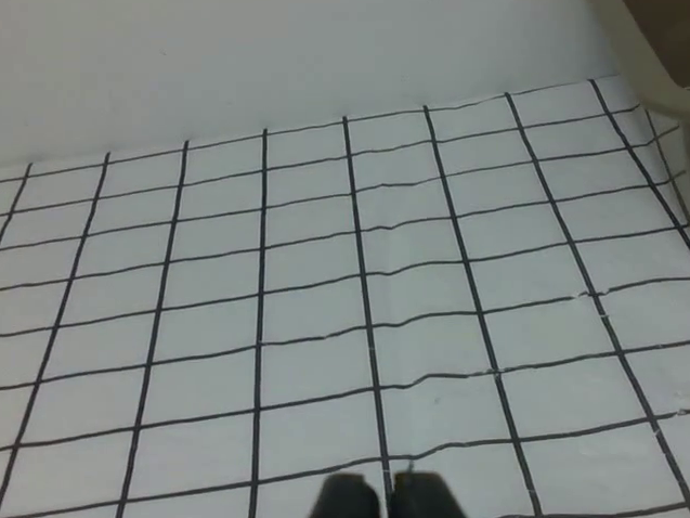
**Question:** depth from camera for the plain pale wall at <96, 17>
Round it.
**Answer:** Somewhere near 55 cm.

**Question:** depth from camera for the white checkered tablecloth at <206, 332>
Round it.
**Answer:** Somewhere near 43 cm.

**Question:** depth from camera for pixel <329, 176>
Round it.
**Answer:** Somewhere near 53 cm.

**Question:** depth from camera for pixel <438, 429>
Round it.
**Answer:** Somewhere near 36 cm.

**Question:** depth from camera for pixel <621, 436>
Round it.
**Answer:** Somewhere near 34 cm.

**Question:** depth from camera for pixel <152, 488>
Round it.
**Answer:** Somewhere near 35 cm.

